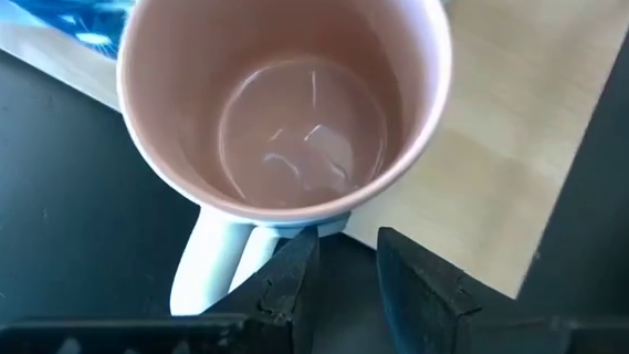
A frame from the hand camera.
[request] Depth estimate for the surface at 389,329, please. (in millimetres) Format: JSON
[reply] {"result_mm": 212}
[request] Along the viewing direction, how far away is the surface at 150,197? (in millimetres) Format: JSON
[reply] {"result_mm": 230}
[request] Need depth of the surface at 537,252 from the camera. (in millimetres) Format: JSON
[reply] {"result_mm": 187}
